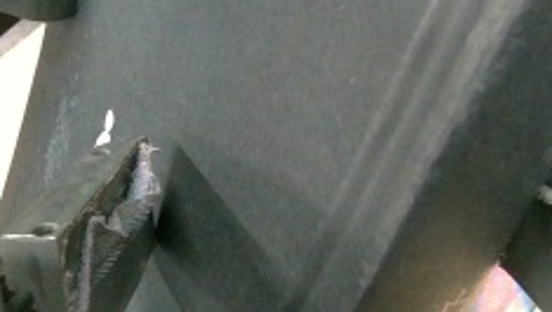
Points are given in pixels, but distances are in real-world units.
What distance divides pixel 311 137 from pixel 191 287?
34 mm

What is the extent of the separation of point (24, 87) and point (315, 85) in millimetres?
361

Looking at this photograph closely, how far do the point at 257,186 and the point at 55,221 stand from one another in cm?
2.7

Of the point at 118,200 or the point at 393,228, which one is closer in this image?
the point at 393,228

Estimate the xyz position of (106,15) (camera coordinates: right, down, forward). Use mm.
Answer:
(-39, -33, 117)

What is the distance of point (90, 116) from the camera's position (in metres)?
0.128

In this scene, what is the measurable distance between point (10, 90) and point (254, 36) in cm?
35.8

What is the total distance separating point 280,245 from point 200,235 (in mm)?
19

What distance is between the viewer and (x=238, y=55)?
0.260ft

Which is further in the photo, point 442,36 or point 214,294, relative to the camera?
point 214,294

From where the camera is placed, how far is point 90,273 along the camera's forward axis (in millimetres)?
68

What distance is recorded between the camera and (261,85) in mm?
75

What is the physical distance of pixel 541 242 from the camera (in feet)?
0.246

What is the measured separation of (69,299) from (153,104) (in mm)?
44

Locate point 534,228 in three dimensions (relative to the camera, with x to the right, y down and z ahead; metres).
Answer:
(0.039, 0.011, 0.076)

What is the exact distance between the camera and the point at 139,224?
8.0cm

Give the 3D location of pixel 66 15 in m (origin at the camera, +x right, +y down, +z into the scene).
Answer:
(-0.057, -0.039, 0.138)

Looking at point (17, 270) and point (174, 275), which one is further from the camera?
point (174, 275)

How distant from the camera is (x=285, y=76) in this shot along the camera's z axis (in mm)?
72

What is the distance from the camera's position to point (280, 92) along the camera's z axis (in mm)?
72

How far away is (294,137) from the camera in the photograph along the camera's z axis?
0.070m
